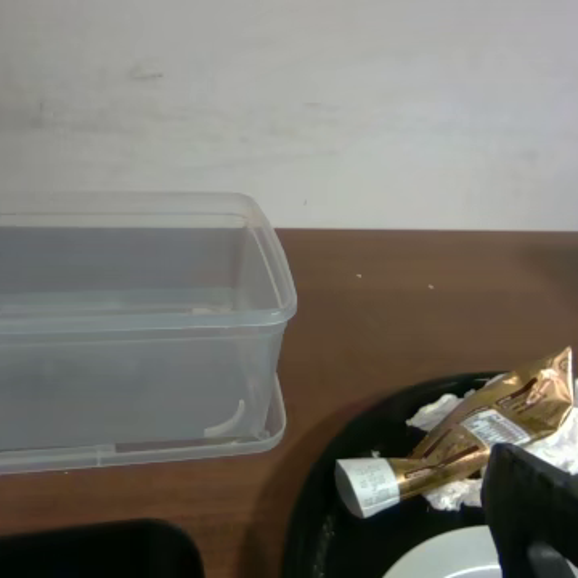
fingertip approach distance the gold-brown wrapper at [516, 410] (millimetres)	171
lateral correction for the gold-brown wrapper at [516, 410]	right
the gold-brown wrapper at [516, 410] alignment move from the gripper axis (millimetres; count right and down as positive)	(166, 124)
